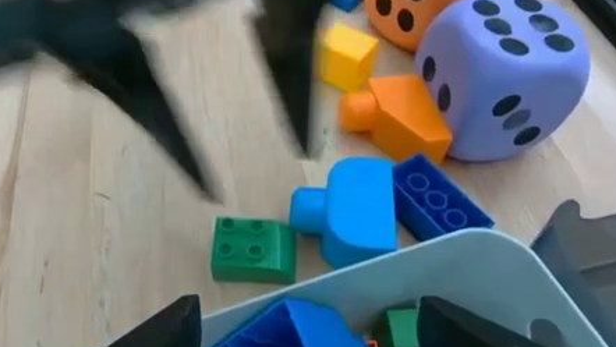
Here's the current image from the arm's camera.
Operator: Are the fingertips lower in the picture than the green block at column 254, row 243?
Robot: yes
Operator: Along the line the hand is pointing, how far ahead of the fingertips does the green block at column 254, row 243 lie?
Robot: 13.7 centimeters
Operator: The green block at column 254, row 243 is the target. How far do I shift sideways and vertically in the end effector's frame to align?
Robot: left by 1.9 centimeters / down by 3.4 centimeters
